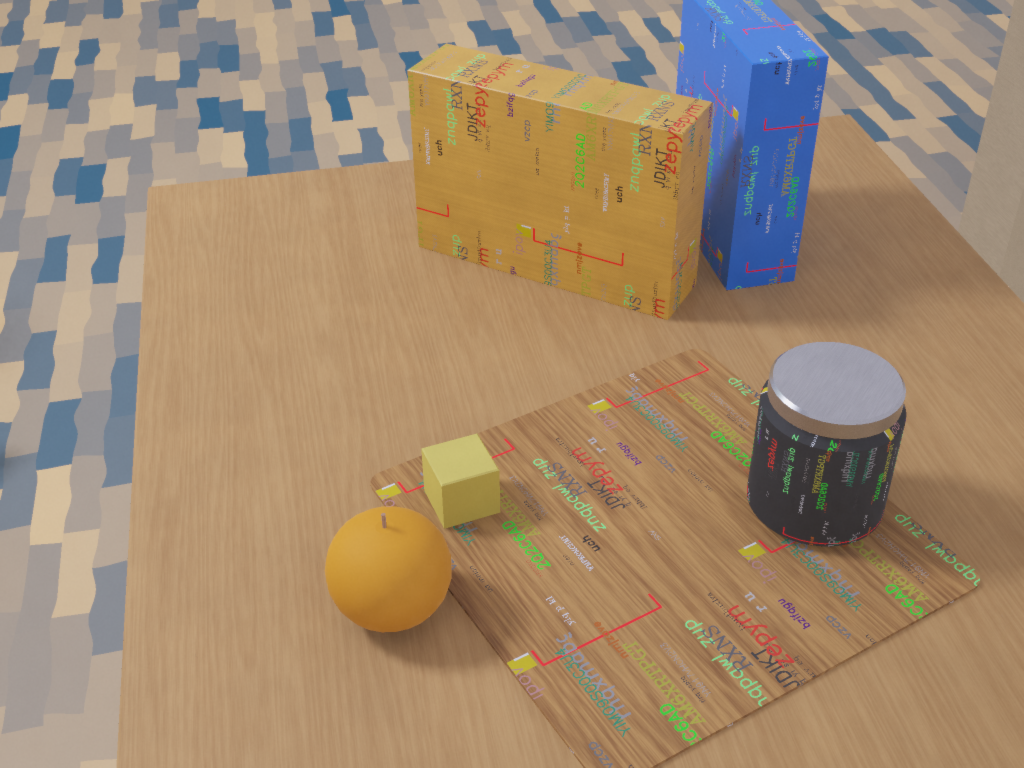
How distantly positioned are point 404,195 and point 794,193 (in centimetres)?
36.9

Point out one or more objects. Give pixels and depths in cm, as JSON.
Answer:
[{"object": "box", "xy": [560, 176], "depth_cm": 98.0}, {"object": "cube", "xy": [461, 480], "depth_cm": 80.1}]

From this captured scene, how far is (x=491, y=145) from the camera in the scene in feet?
3.271

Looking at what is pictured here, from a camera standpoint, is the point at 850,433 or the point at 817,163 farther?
the point at 817,163

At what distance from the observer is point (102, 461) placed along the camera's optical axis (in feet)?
6.712

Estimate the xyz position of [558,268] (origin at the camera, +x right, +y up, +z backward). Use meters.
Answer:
(0.038, 0.095, -1.033)

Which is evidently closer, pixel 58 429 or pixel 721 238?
pixel 721 238

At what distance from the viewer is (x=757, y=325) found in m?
1.002

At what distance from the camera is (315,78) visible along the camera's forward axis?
319.2 centimetres

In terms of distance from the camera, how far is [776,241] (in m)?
1.021

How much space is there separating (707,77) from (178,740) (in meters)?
0.644

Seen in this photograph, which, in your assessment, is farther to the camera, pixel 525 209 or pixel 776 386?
pixel 525 209

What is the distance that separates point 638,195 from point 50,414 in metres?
1.494

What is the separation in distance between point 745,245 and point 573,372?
7.33 inches

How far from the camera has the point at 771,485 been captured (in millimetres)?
791

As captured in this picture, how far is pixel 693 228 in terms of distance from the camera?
995 millimetres

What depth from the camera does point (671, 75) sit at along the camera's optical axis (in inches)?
125.43

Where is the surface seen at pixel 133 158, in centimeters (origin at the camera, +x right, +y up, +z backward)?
(-86.4, 51.5, -286.4)
